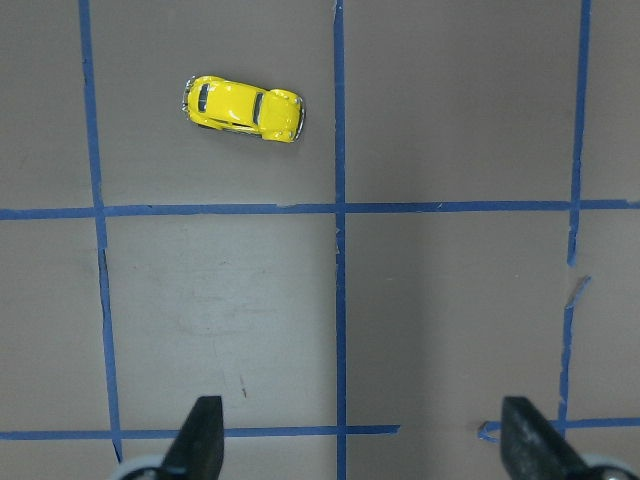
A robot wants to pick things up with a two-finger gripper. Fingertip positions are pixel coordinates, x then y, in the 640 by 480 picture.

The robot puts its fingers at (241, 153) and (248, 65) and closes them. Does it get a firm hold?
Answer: Yes

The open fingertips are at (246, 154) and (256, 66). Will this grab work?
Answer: Yes

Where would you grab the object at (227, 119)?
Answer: [[238, 143], [249, 75]]

